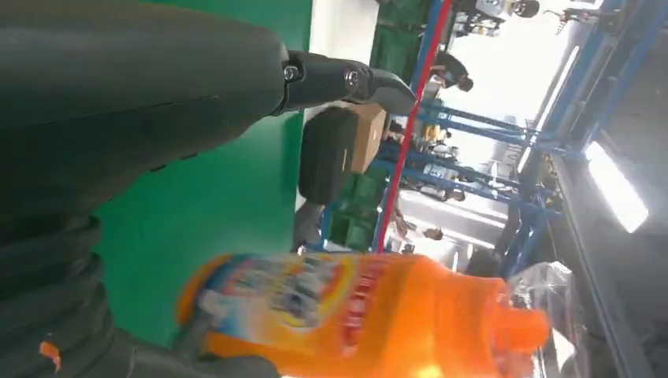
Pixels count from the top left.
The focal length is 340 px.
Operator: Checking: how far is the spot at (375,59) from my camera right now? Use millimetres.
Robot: It's 2530 millimeters away.
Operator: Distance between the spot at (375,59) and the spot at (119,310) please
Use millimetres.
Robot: The distance is about 2434 millimeters.
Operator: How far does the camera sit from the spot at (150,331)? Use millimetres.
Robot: Somewhere near 556 millimeters.
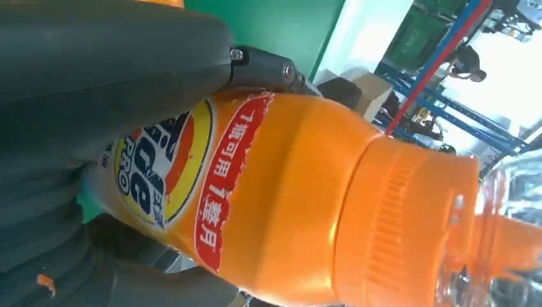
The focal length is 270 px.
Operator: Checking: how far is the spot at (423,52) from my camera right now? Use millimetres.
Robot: It's 2241 millimeters away.
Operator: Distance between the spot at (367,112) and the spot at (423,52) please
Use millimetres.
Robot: The distance is about 1559 millimeters.
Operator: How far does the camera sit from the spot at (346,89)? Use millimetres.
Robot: Somewhere near 834 millimeters.
